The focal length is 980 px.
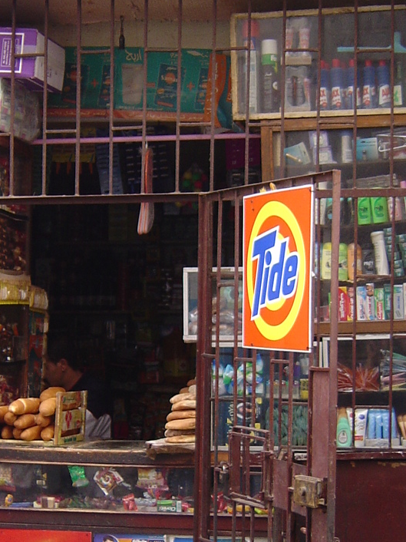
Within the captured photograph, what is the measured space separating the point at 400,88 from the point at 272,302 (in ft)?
4.21

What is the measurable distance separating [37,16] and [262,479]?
2.68 meters

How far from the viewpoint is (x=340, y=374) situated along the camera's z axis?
4.56 m

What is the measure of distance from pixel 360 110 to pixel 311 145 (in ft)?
0.88

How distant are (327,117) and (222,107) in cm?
61

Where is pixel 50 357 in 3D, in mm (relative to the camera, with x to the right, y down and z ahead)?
(-1145, 647, 7295)

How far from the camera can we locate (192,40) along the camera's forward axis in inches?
206

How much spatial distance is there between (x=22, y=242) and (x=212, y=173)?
1.38 metres

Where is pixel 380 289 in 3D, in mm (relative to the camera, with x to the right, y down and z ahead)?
(808, 86, 4581)

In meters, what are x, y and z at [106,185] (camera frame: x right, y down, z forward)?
(-0.53, -0.47, 5.42)

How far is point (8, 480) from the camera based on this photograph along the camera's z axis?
4850 mm

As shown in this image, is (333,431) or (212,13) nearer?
(333,431)

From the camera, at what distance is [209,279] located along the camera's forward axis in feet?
14.6

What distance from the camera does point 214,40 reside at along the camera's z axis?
184 inches

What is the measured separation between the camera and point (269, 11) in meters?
4.83

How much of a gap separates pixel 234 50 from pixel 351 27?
55 cm

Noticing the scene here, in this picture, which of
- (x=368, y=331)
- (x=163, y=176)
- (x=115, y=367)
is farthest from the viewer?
(x=115, y=367)

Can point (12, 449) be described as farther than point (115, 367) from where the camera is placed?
No

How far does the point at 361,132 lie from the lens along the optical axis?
4.70 meters

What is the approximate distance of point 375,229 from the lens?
462 centimetres

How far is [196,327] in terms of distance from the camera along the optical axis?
4.65 metres

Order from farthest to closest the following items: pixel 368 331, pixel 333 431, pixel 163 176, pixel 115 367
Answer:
pixel 115 367, pixel 163 176, pixel 368 331, pixel 333 431

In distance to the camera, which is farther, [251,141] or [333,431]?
[251,141]
